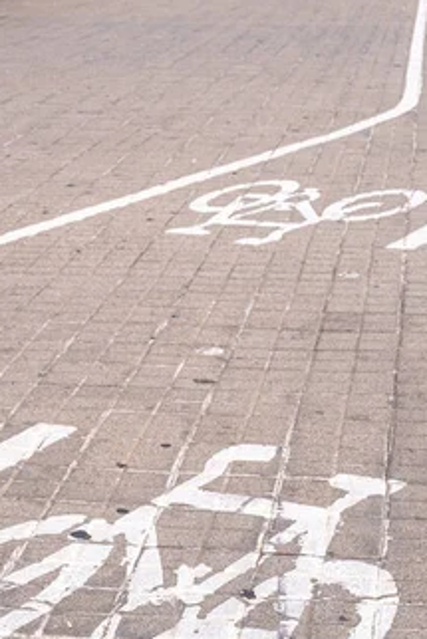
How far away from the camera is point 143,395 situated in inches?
262

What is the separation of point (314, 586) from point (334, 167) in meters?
6.89

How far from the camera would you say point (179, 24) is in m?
22.2

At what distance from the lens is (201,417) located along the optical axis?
21.0ft

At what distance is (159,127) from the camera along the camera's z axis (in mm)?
13355

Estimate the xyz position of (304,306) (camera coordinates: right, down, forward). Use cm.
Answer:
(42, -6, 801)

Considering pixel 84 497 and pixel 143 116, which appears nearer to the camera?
pixel 84 497

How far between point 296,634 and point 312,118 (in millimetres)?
9500

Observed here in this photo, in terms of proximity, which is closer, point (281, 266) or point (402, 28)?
point (281, 266)

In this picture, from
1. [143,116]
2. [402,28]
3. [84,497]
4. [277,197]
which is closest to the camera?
[84,497]

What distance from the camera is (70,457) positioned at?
5945 millimetres

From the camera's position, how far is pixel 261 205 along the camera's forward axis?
10341mm

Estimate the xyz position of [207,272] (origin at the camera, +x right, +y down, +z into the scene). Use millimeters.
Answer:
(-30, -233, 8720)

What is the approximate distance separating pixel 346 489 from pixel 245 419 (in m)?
0.82

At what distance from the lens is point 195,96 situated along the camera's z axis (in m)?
15.1

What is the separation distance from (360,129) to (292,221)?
334 centimetres

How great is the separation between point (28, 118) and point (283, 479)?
8.65 meters

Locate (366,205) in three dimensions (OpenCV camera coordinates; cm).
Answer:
(90, -67, 1031)

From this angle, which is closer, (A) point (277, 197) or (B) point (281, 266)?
(B) point (281, 266)

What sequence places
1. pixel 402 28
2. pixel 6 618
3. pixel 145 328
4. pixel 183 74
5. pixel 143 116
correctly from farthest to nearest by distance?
pixel 402 28, pixel 183 74, pixel 143 116, pixel 145 328, pixel 6 618

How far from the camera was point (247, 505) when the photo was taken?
549 cm

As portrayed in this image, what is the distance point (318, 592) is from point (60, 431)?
1.66 m

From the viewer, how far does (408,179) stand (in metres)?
11.1
